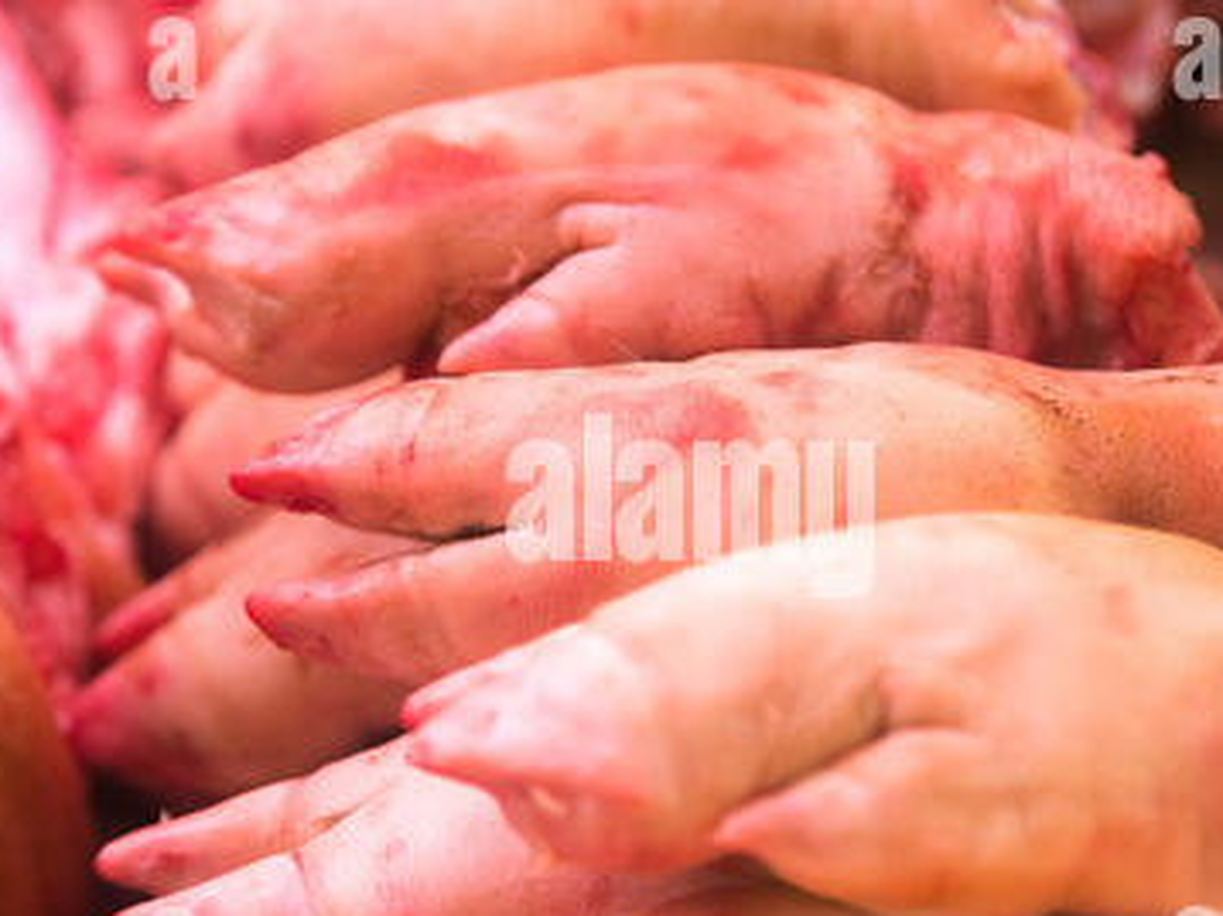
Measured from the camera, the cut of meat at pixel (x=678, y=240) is 44 cm away.
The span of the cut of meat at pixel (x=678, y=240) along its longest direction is 18 cm.
